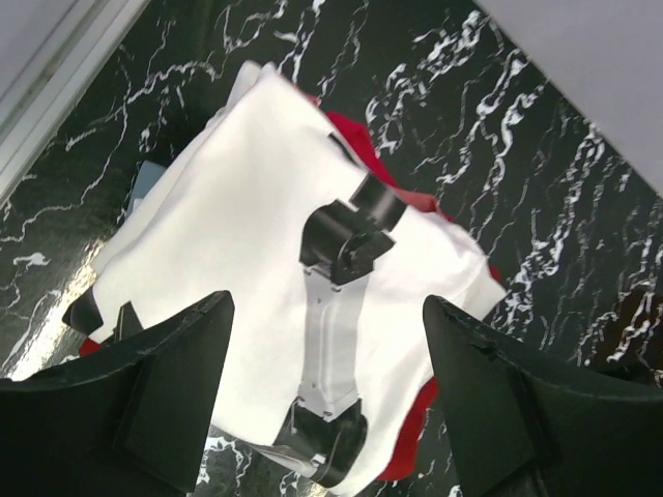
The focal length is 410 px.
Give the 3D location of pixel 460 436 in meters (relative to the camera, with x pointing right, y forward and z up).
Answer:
(0.033, 0.105, -0.048)

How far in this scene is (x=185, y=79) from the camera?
35.0 centimetres

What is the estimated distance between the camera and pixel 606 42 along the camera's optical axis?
0.436 metres

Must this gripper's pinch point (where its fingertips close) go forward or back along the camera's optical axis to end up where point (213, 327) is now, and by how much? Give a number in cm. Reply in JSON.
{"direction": "back", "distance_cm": 2.5}

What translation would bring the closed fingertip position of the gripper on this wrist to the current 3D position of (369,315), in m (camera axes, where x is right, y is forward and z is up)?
(0.028, 0.144, -0.026)

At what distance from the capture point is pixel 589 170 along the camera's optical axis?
1.784 feet

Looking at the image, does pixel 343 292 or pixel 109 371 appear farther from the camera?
pixel 343 292

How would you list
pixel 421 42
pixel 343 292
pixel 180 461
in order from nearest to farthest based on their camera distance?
pixel 180 461, pixel 343 292, pixel 421 42

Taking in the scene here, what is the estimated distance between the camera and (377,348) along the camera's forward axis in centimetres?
29.6

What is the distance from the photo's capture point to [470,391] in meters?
0.097

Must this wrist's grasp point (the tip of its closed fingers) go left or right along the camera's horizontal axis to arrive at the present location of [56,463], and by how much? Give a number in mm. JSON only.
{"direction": "left", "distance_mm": 39}

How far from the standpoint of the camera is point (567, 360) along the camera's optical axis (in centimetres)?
53.6

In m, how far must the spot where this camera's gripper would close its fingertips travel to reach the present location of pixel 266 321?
0.125

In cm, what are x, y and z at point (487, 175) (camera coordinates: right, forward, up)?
(18.3, 47.7, 9.1)

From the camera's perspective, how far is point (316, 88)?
39.5 cm

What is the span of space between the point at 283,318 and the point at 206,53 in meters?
0.250

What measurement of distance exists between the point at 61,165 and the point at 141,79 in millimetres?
96

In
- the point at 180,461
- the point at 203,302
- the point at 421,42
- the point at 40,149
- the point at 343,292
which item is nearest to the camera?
the point at 180,461

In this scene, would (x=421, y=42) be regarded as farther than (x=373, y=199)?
Yes

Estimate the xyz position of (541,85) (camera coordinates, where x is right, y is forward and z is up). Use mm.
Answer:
(264, 507, 212)

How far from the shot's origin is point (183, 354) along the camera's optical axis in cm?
10.0

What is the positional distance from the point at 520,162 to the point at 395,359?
331 millimetres

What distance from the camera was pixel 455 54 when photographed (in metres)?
0.456

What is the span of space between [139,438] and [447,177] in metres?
0.430

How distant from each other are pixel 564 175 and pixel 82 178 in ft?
1.792

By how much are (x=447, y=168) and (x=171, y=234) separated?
0.322 metres

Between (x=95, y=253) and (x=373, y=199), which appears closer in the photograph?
(x=373, y=199)
